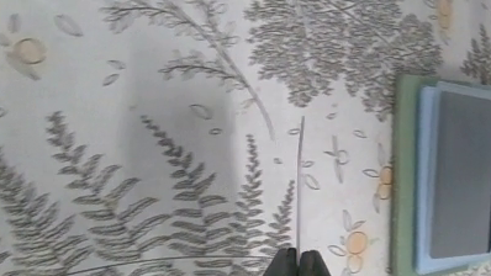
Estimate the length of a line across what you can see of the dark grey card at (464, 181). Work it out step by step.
True span ≈ 8.4 cm
Edges: (459, 256), (470, 96)
Span in pixels = √((470 - 459)² + (256 - 96)²) = 160 px
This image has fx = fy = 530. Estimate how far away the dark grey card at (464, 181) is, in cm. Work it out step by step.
Depth = focal length · true span / span in pixels = 530 · 8.4 / 160 = 27.8 cm
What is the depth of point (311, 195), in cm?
23.0
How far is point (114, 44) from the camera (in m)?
0.171
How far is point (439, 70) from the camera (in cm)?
27.7
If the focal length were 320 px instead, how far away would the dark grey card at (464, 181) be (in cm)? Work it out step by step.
Depth = focal length · true span / span in pixels = 320 · 8.4 / 160 = 16.8 cm
